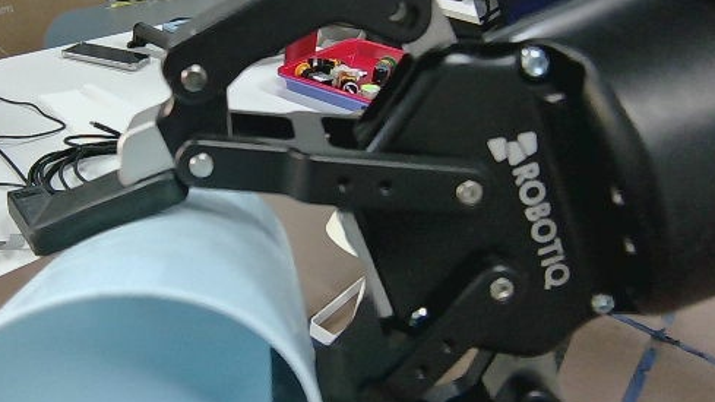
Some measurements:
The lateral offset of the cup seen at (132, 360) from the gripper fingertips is 5 centimetres left.
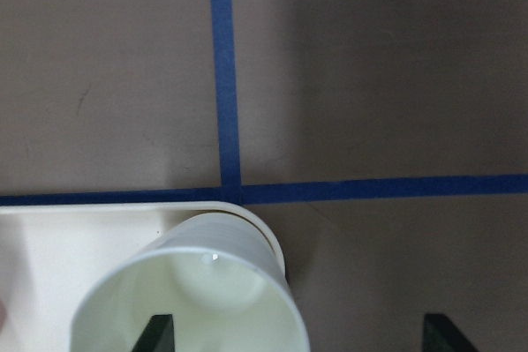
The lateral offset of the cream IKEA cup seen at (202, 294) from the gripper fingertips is 5 centimetres left.
